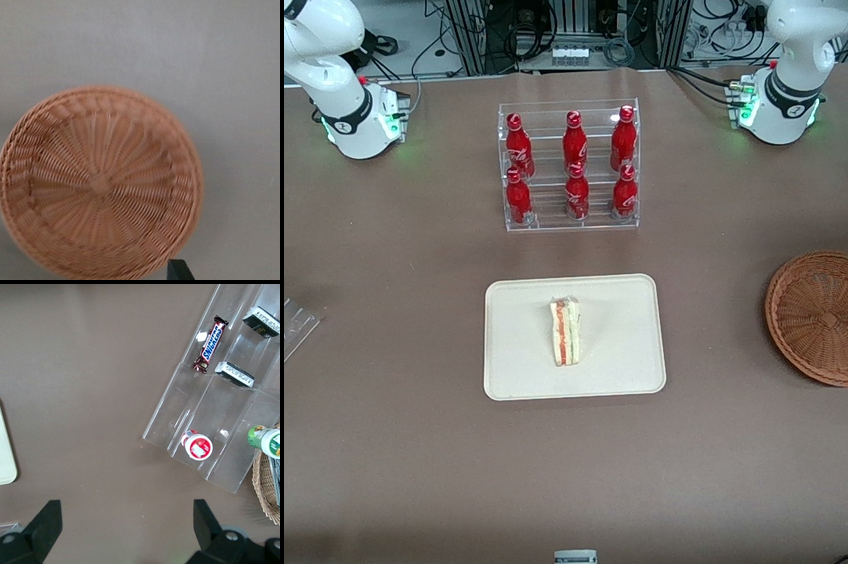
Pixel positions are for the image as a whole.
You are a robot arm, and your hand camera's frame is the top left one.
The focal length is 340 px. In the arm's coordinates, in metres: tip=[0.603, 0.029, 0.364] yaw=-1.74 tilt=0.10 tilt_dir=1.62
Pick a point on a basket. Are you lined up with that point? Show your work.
Basket: at (99, 184)
Spot straight below the gripper: (108, 148)
Gap right in the picture: about -0.014 m
Gap up in the picture: about -0.056 m
Picture right, in the arm's axes = (cos(yaw), sin(yaw)) = (cos(-1.74), sin(-1.74)) = (-0.168, -0.986)
Picture up, in the arm's axes = (-sin(yaw), cos(yaw)) = (0.986, -0.168)
Move = gap right * picture right + gap up * picture up = -0.014 * (-0.168, -0.986) + (-0.056) * (0.986, -0.168) = (-0.053, 0.023) m
New position = tip + move = (0.603, 0.029) + (-0.053, 0.023) = (0.550, 0.052) m
Length of the move = sqrt((-0.053)^2 + 0.023^2) = 0.058 m
Lined up (within 0.02 m)? 0.058 >= 0.02, so no
